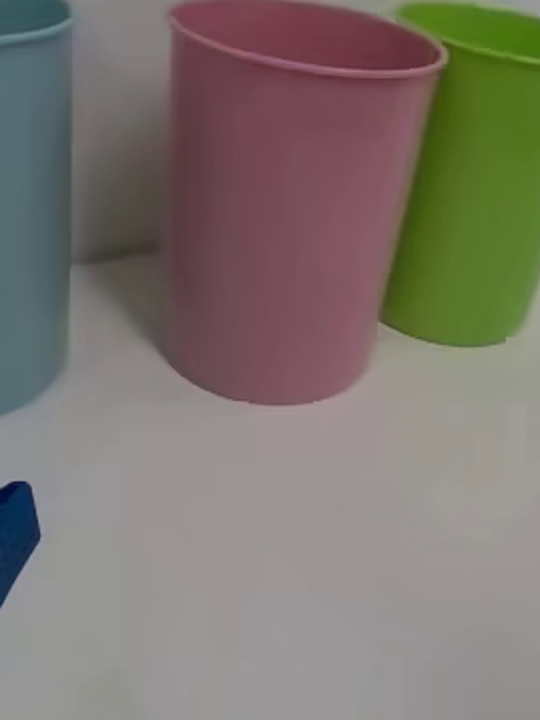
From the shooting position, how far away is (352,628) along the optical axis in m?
0.391

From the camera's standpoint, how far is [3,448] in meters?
0.467

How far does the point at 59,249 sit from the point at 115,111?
0.158 m

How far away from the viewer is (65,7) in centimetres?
42.9

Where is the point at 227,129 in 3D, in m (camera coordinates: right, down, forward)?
(-0.022, -0.123, 0.413)

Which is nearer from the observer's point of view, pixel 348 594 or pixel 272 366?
pixel 348 594

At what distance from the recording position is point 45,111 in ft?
1.310

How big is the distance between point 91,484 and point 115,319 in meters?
0.160

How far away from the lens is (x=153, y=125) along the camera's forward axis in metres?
0.591

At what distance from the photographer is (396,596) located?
408 millimetres

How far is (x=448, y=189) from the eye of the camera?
522mm

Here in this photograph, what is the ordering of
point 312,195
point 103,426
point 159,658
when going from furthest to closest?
point 103,426, point 312,195, point 159,658

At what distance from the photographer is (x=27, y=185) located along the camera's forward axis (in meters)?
0.412

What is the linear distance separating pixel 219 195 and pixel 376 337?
20.2 cm

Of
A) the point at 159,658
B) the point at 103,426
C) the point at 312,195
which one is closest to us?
the point at 159,658

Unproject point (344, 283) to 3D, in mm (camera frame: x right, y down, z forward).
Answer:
(45, -46, 472)

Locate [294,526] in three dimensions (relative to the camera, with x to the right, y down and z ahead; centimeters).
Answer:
(1.4, 8.9, 44.0)

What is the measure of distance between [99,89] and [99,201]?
90 mm

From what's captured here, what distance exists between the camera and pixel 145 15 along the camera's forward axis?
0.538m

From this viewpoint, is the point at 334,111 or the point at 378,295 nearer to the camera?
the point at 334,111

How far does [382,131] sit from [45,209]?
0.188 metres

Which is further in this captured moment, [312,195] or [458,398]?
[458,398]

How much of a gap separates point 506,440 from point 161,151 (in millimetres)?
336
